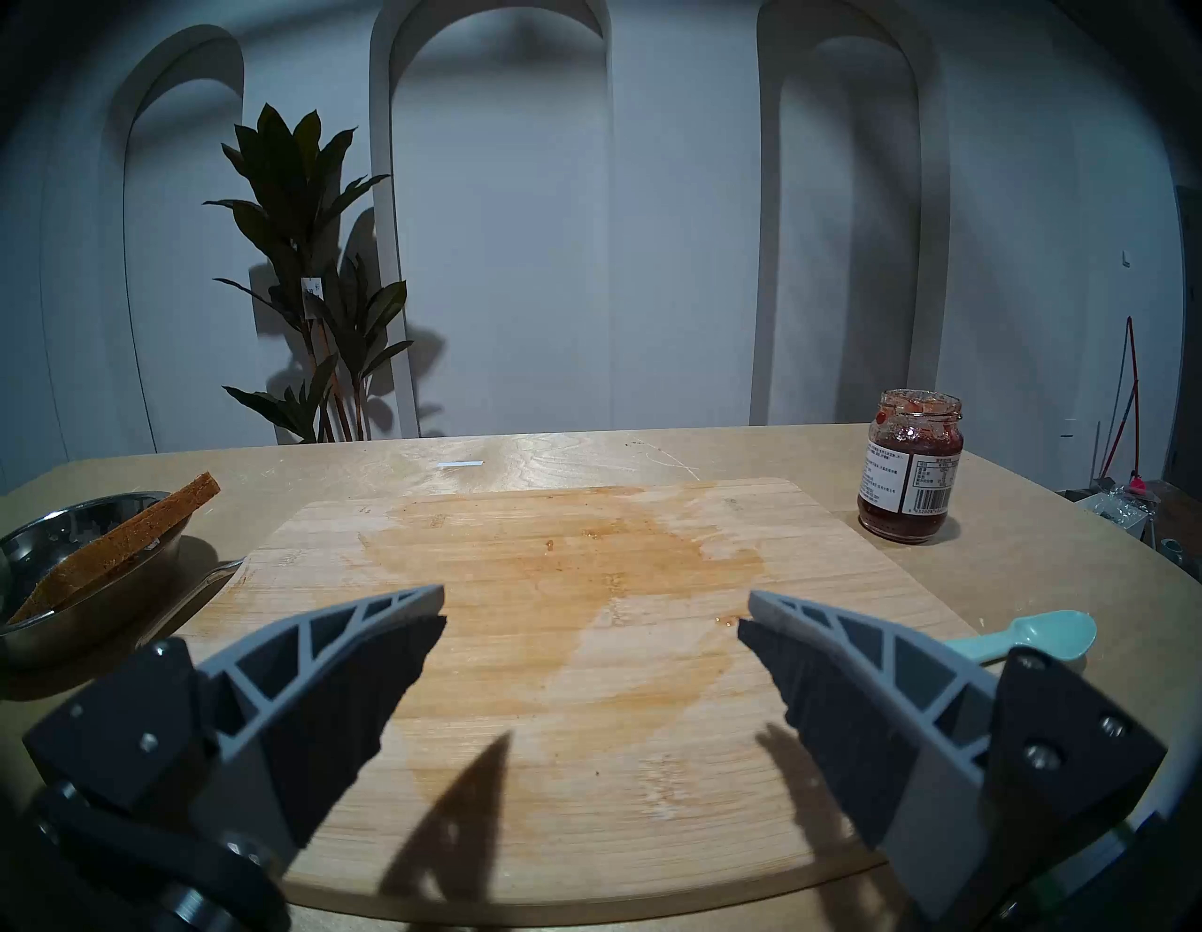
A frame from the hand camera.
[INFO] width of the jam jar in scene: 0.054 m.
[INFO] depth at the jam jar: 0.253 m.
